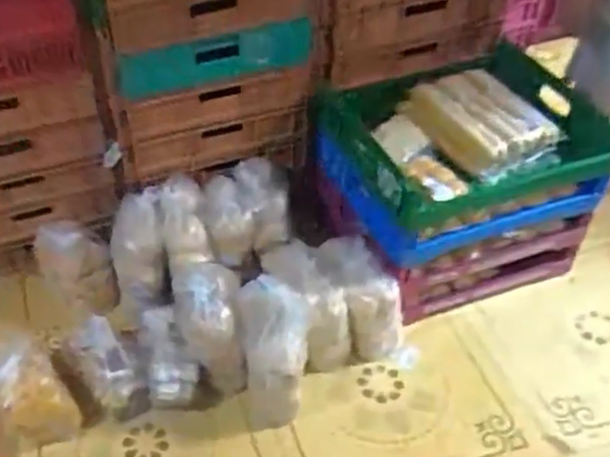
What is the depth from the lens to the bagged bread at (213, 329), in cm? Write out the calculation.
Opposite edges: (214, 262), (223, 394)
True size across the view: about 31.6 cm
Apparent size = sqrt((223 - 214)^2 + (394 - 262)^2) = 132 px
Focal length: about 690 px
Depth = focal length * true size / apparent size = 690 * 31.6 / 132 = 165.2 cm
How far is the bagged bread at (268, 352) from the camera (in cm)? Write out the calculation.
Opposite edges: (266, 274), (283, 425)
True size across the view: about 33.6 cm
Apparent size = sqrt((283 - 266)^2 + (425 - 274)^2) = 152 px
Depth = focal length * true size / apparent size = 690 * 33.6 / 152 = 152.5 cm
